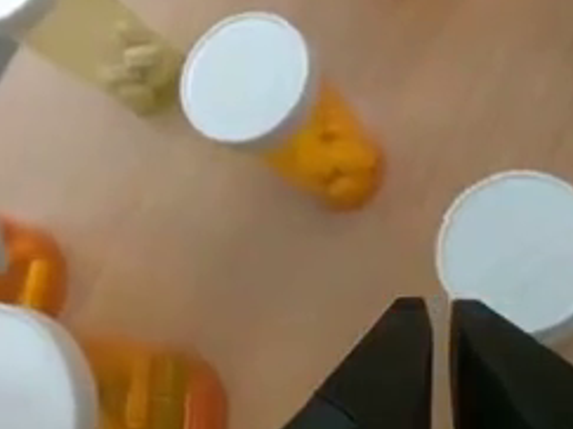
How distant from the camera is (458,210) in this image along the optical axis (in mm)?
126

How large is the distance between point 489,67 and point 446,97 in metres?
0.01

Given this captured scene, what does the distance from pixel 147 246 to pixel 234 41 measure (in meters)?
0.09

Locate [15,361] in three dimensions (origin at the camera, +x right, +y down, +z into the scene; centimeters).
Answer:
(-4.8, 2.6, 14.3)

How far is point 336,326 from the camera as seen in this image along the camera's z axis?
190mm

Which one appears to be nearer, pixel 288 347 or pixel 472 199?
pixel 472 199

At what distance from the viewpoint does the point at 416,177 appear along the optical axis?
0.628 feet

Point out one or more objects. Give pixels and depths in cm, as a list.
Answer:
- white cap (519,248): 12.1 cm

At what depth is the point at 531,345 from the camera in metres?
0.09

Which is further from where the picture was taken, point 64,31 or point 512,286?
point 64,31

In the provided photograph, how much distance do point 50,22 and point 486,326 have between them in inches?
5.07

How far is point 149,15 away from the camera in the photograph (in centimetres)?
23.4

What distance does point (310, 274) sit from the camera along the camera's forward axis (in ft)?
0.64

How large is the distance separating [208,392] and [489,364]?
0.12m

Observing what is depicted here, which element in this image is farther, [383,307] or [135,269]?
[135,269]

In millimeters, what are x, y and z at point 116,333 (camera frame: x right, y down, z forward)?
(-45, 32, 213)

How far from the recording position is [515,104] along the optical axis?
7.32 inches

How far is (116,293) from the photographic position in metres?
0.22
